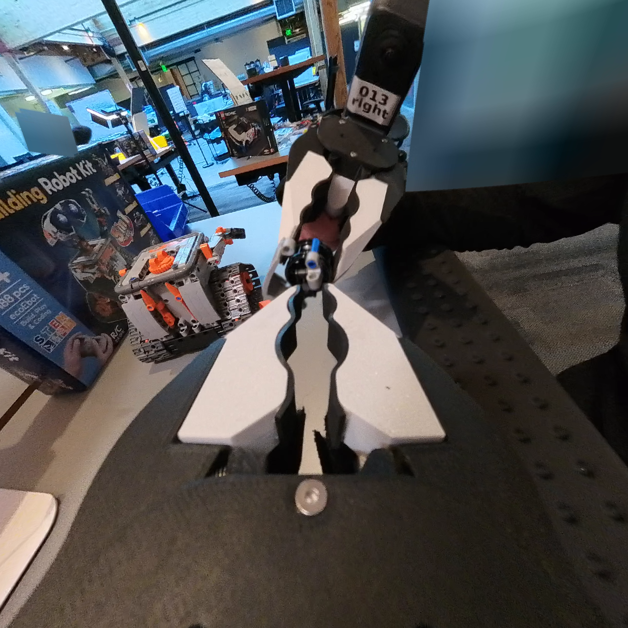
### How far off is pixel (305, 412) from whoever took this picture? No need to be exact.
25 cm

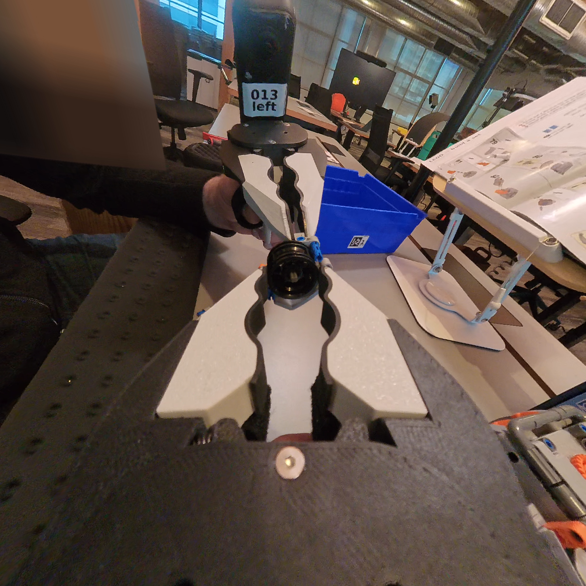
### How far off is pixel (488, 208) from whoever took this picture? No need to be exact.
34 cm

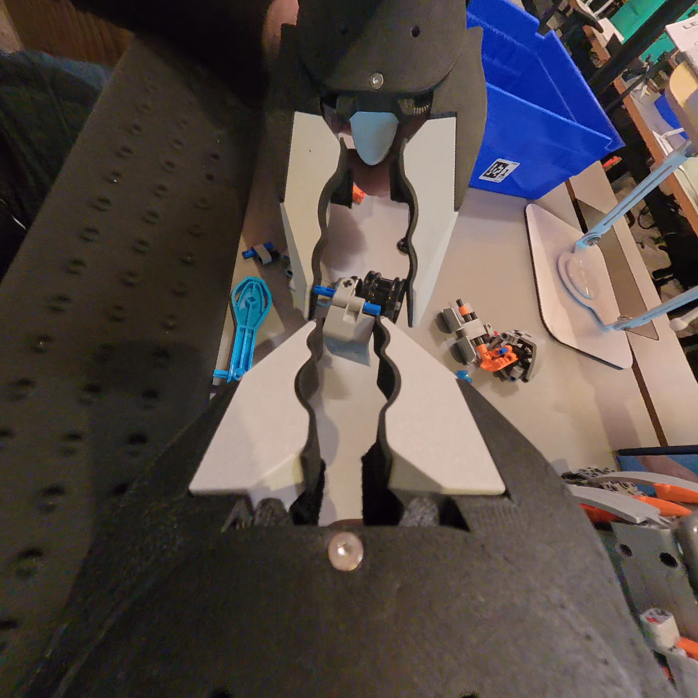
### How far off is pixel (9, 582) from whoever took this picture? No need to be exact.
11 cm

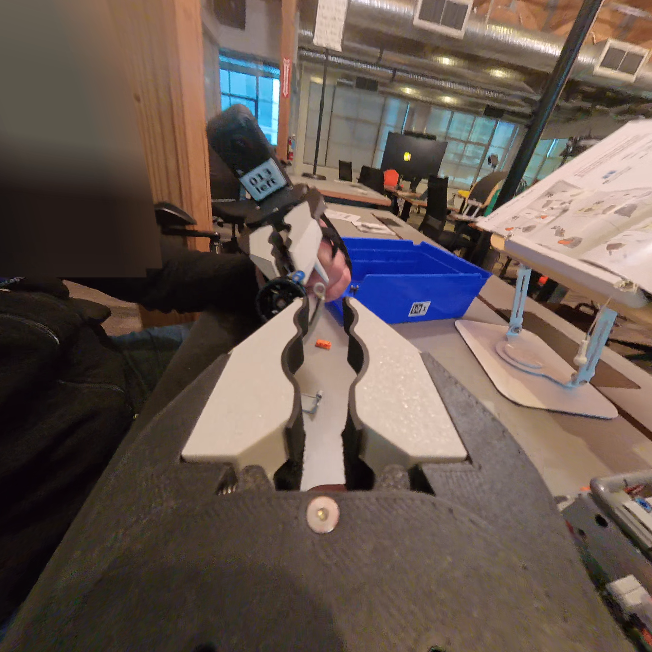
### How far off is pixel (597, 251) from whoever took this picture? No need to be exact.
33 cm

